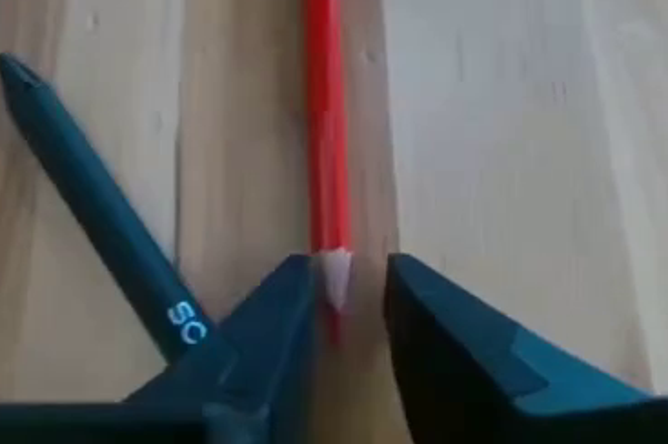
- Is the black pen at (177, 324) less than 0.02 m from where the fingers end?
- no
